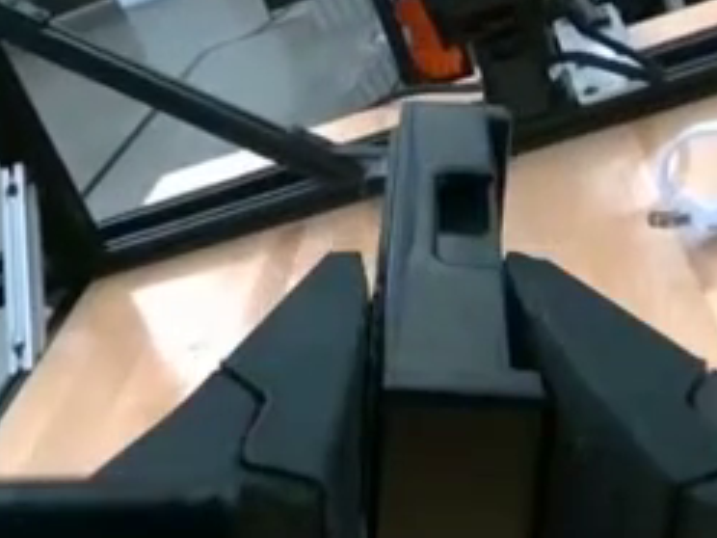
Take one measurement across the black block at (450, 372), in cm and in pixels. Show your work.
True size: about 1.4 cm
Opposite edges: (379, 370), (538, 376)
Size in the image = sqrt((538 - 379)^2 + (376 - 370)^2) = 159 px
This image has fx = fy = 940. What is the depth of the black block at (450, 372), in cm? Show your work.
Distance from the camera = focal length * true size / size in the image = 940 * 1.4 / 159 = 8.3 cm
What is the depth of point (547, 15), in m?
0.604
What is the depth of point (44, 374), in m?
0.601
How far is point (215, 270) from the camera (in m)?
0.641
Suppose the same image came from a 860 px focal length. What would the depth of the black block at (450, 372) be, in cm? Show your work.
Distance from the camera = focal length * true size / size in the image = 860 * 1.4 / 159 = 7.6 cm
